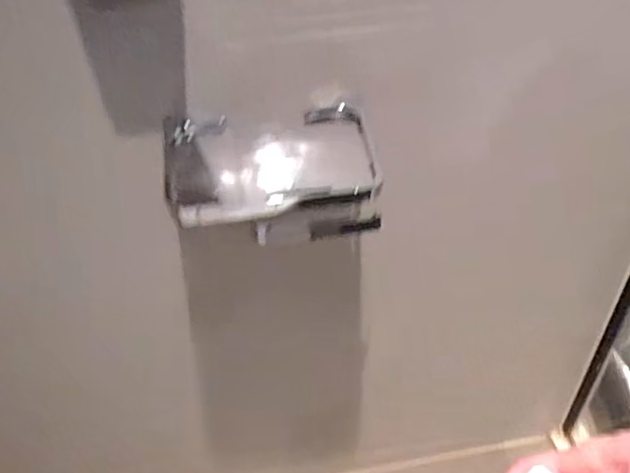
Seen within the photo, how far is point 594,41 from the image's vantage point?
0.657 meters

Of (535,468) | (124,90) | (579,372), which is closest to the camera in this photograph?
(535,468)

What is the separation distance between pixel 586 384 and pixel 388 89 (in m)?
0.739

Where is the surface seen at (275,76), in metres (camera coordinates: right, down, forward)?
(-0.039, -0.158, 0.566)

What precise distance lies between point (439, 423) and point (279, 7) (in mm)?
842

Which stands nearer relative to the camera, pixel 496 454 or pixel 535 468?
pixel 535 468

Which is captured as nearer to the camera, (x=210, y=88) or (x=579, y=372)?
(x=210, y=88)

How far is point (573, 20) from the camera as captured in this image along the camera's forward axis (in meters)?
0.621

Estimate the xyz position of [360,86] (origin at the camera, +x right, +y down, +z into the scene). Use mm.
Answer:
(46, -153, 589)

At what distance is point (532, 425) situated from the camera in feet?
3.687

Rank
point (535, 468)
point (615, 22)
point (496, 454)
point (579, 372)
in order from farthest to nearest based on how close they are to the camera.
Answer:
point (496, 454) > point (579, 372) > point (615, 22) > point (535, 468)

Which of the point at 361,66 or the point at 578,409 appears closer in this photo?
the point at 361,66

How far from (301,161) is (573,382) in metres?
0.754

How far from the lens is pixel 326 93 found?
58.9 centimetres

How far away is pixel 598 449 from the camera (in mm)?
320

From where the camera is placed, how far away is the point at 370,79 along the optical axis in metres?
0.586

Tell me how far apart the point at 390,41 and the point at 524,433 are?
0.878 metres

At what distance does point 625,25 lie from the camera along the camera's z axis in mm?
652

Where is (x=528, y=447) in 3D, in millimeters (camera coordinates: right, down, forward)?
(432, 428, 1165)

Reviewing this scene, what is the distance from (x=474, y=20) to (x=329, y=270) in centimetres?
35.4

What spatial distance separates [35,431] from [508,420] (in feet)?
2.872

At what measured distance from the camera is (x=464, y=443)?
1.133 meters

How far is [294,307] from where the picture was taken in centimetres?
81.5
